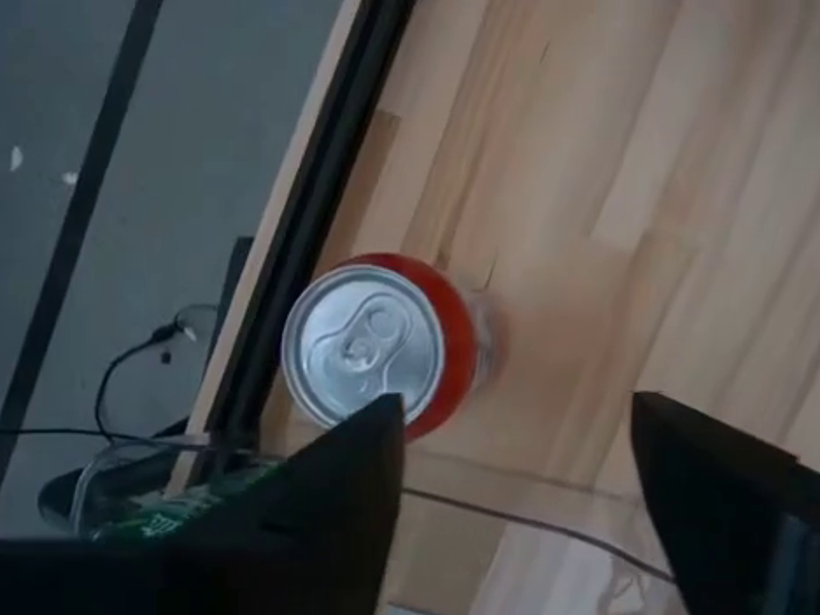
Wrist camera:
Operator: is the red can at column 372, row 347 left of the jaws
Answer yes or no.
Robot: yes
